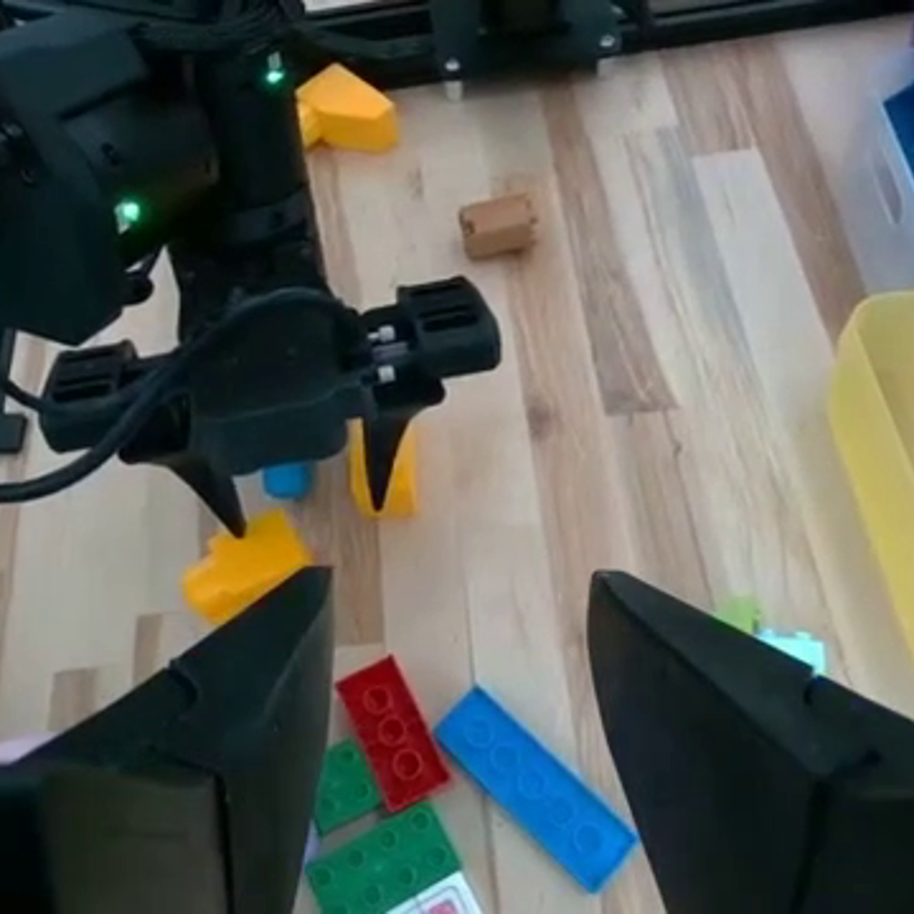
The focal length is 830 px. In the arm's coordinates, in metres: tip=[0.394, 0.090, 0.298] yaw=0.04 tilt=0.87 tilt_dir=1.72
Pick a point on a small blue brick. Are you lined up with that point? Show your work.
Small blue brick: at (496, 750)
Spot straight below the gripper: (495, 818)
Error right in the picture ≈ 0.002 m
Error up in the picture ≈ 0.028 m
Picture right, in the arm's axes = (cos(yaw), sin(yaw)) = (cos(0.04), sin(0.04)) = (0.999, 0.040)
Picture up, in the arm's axes = (-sin(yaw), cos(yaw)) = (-0.040, 0.999)
Move = error right × picture right + error up × picture up = 0.002 × (0.999, 0.040) + 0.028 × (-0.040, 0.999) = (0.001, 0.028) m
New position = tip + move = (0.394, 0.090) + (0.001, 0.028) = (0.395, 0.118) m
Distance to move = √(0.001² + 0.028²) = 0.028 m
Lined up (within 0.02 m)? 0.028 ≥ 0.02, so no
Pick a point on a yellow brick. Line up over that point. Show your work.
Yellow brick: at (247, 567)
Spot straight below the gripper: (495, 818)
Error right in the picture ≈ -0.115 m
Error up in the picture ≈ 0.113 m
Picture right, in the arm's axes = (cos(yaw), sin(yaw)) = (cos(0.04), sin(0.04)) = (0.999, 0.040)
Picture up, in the arm's axes = (-sin(yaw), cos(yaw)) = (-0.040, 0.999)
Move = error right × picture right + error up × picture up = -0.115 × (0.999, 0.040) + 0.113 × (-0.040, 0.999) = (-0.119, 0.108) m
New position = tip + move = (0.394, 0.090) + (-0.119, 0.108) = (0.275, 0.198) m
Distance to move = √((-0.119)² + 0.108²) = 0.161 m
Lined up before the move (within 0.02 m)? 0.161 ≥ 0.02, so no
